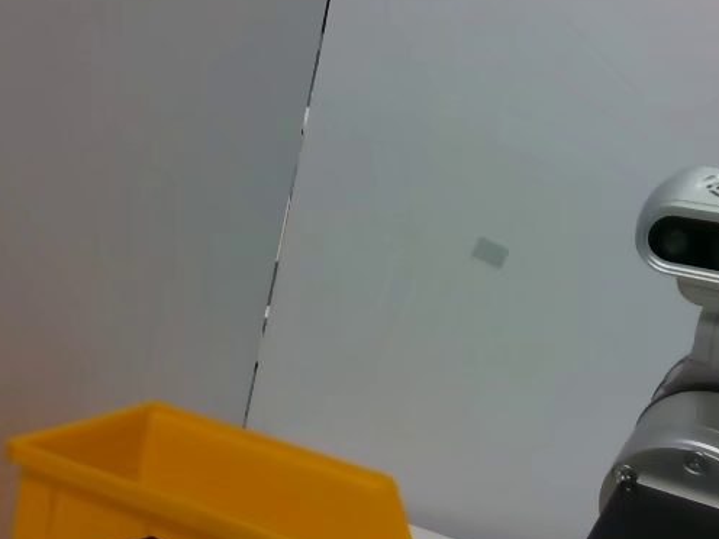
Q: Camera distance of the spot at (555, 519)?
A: Depth: 0.803 m.
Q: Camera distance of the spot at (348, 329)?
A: Depth: 0.830 m.
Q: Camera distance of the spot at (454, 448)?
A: Depth: 0.818 m.
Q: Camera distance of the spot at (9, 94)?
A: Depth: 0.484 m.
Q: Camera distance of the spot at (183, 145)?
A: Depth: 0.648 m.
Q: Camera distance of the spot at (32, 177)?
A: Depth: 0.513 m.
